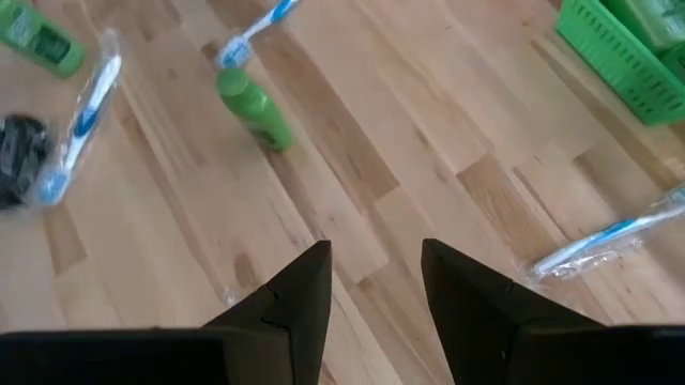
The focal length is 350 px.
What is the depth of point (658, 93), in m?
0.27
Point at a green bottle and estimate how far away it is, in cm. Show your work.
Pixel: (248, 102)
Edge pixels: (242, 120), (268, 96)
Size in pixels = √((268 - 242)² + (120 - 96)²) = 35 px
True size ≈ 2.6 cm
Distance from the camera = focal length × true size / size in pixels = 350 × 2.6 / 35 = 26.0 cm
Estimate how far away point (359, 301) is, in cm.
28.3
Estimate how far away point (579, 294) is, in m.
0.27
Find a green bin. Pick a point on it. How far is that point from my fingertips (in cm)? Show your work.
Where the fingertips would meet: at (382, 251), depth ≈ 10.9 cm
Green bin: at (628, 67), depth ≈ 27.9 cm
Ahead = object depth - fingertip depth = 27.9 - 10.9 = 17.0 cm
Right of the fingertips ≈ 21.7 cm
Down from the fingertips ≈ -12.0 cm
Distance = √(ahead² + right² + down²) = √(17.0² + 21.7² + (-12.0)²) = 30.1 cm
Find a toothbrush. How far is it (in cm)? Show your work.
Pixel: (54, 186)
Edge pixels: (43, 203), (121, 58)
Size in pixels = √((121 - 43)² + (203 - 58)²) = 165 px
True size ≈ 15.9 cm
Distance from the camera = focal length × true size / size in pixels = 350 × 15.9 / 165 = 33.7 cm
